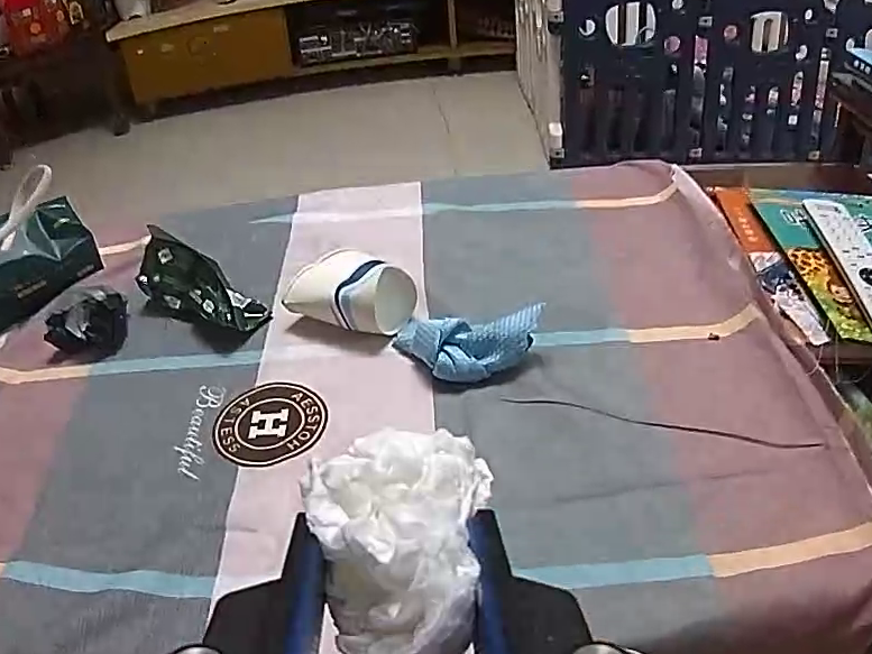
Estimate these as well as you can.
(1) Which direction should the white tissue wad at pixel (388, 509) be pushed, away from the camera or toward the camera, so it ends up the same distance from the lens as the paper cup?
Solution: away from the camera
(2) Would `dist(the paper cup) < dist(the white tissue wad)` evaluate to true, with dist measured from the camera?
Solution: no
